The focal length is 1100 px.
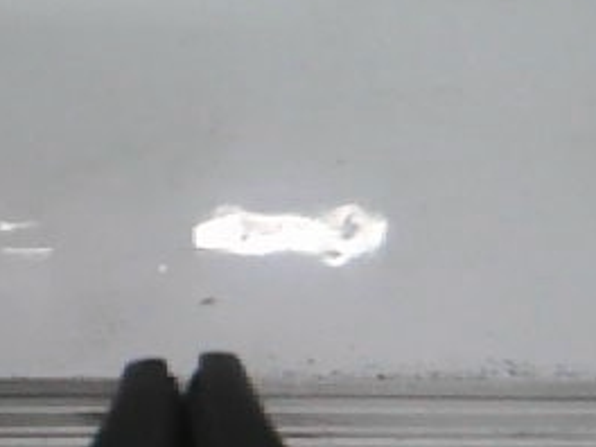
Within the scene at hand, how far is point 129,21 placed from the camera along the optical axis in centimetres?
16.7

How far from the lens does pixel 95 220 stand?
0.551ft

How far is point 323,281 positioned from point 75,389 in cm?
4.2

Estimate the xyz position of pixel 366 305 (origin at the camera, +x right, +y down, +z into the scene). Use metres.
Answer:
(0.010, 0.013, 0.175)

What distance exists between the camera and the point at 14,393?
0.547 ft

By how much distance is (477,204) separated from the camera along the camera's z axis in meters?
0.18

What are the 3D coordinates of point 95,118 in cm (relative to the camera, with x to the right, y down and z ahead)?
(-3.1, -1.6, 16.7)

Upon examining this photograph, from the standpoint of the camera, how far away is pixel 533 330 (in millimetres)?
178

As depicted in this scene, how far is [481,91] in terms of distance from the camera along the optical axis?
176 millimetres

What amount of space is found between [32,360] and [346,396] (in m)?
0.05

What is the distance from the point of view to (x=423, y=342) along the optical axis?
6.93 inches

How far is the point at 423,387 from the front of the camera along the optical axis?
175mm

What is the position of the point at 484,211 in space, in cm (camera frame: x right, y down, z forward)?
(2.9, -0.2, 17.7)

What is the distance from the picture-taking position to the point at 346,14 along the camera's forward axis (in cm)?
17.2

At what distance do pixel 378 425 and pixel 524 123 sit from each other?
0.05 metres

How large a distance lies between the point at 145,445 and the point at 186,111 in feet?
0.28

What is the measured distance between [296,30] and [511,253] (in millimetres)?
48
